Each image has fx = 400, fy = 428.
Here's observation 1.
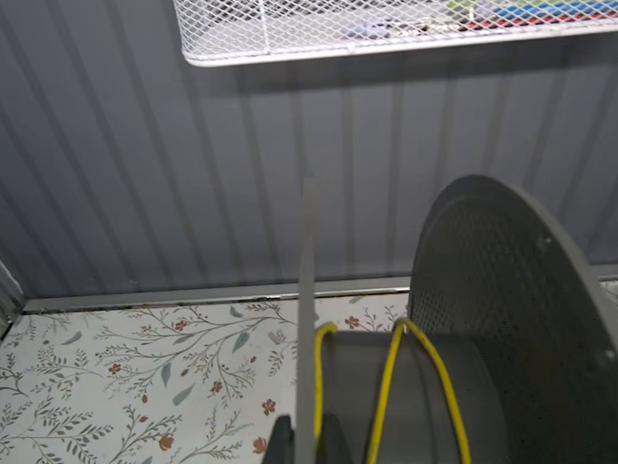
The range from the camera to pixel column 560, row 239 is 10.2 cm.
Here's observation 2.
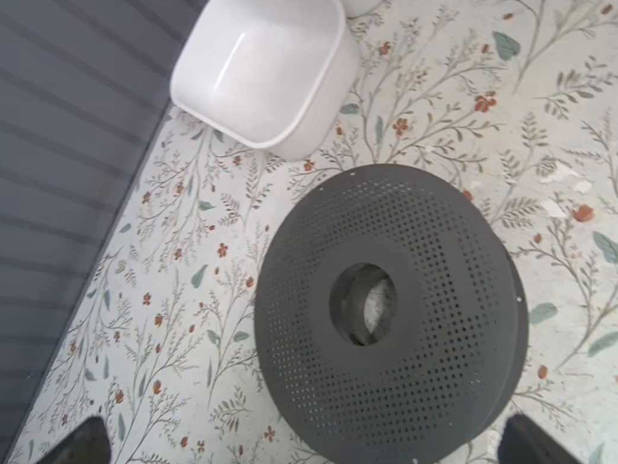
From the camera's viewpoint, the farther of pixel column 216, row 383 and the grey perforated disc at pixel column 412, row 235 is pixel column 216, row 383.
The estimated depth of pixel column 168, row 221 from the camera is 54.8 cm.
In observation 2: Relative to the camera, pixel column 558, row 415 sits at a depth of 26.8 cm.
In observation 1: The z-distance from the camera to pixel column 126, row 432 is 46.5 cm.
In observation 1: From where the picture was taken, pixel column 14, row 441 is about 46.7 cm away.
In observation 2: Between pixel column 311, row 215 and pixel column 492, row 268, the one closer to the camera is pixel column 492, row 268.
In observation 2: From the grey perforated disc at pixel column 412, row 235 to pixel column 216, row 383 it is 27.5 cm.
